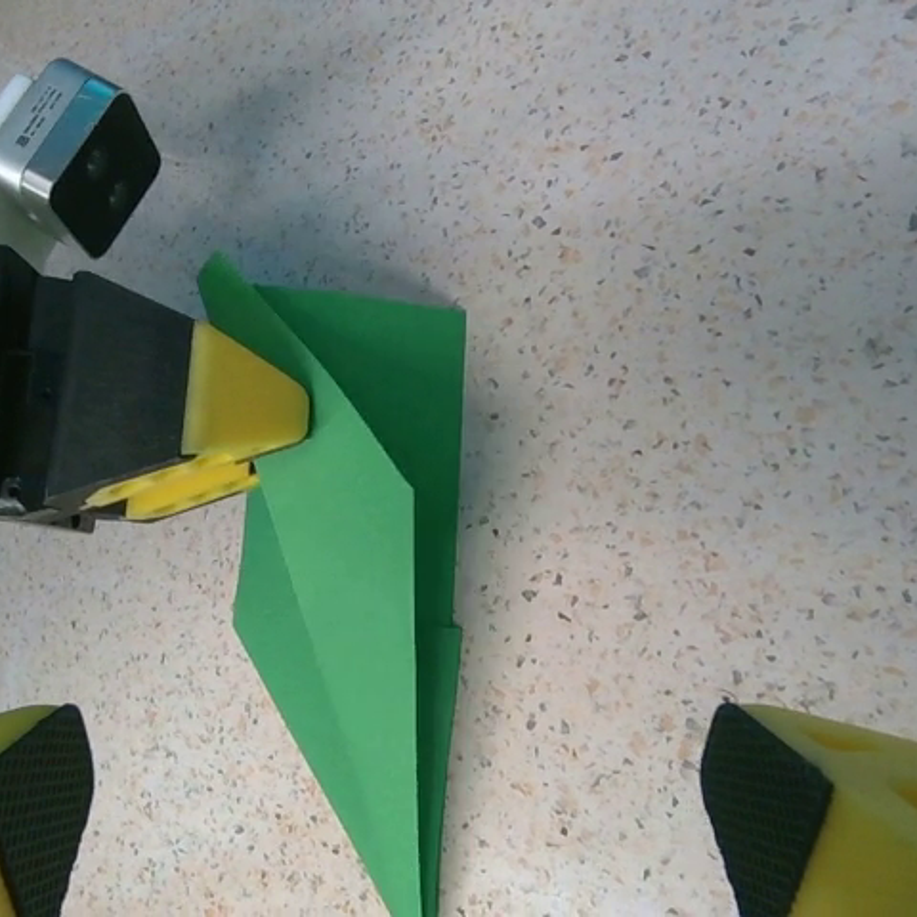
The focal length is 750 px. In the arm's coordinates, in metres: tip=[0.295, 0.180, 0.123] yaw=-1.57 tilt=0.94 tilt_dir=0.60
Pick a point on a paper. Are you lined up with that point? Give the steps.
Paper: at (350, 635)
Spot straight below the gripper: (686, 708)
Offset right in the picture ≈ -0.079 m
Offset up in the picture ≈ 0.020 m
Picture right, in the arm's axes = (cos(yaw), sin(yaw)) = (cos(-1.57), sin(-1.57)) = (0.001, -1.000)
Picture up, in the arm's axes = (-sin(yaw), cos(yaw)) = (1.000, 0.001)
Move = offset right × picture right + offset up × picture up = -0.079 × (0.001, -1.000) + 0.020 × (1.000, 0.001) = (0.020, 0.079) m
Target = tip + move = (0.295, 0.180) + (0.020, 0.079) = (0.315, 0.259) m
Distance to move = √(0.020² + 0.079²) = 0.081 m
Lined up (within 0.02 m)? 0.081 ≥ 0.02, so no
